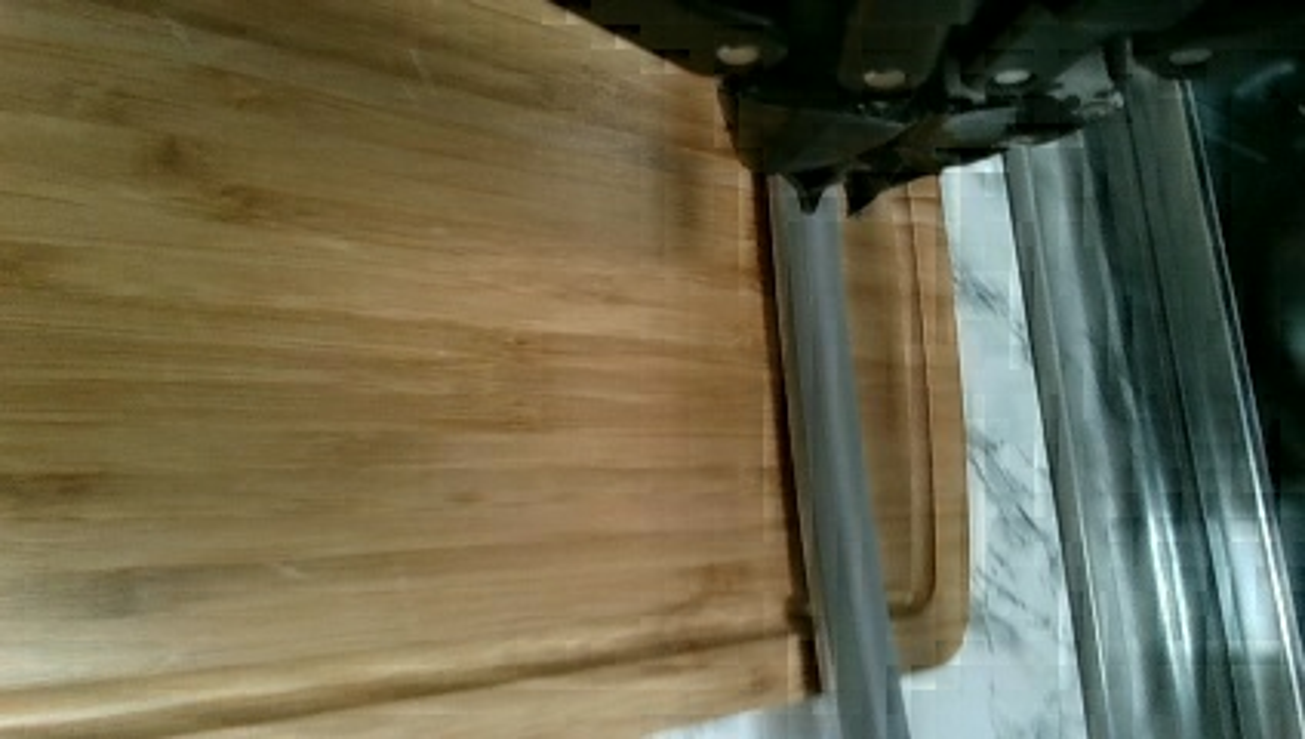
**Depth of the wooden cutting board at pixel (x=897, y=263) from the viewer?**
approximately 279 mm

